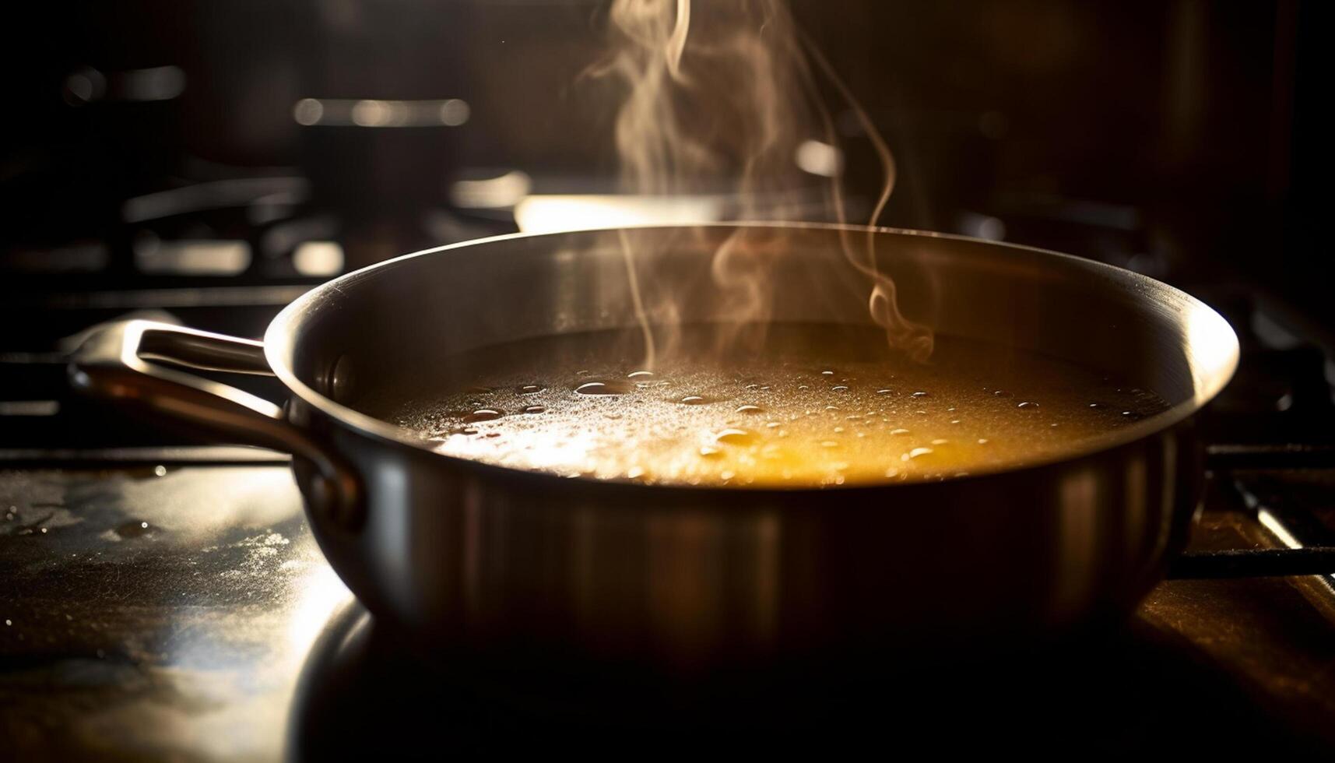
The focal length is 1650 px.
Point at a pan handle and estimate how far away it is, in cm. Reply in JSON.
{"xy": [203, 395], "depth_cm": 46.2}
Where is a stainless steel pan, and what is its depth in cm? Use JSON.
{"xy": [705, 537], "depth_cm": 41.6}
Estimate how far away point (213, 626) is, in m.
0.529
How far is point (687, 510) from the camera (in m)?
0.414
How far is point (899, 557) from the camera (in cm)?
42.1
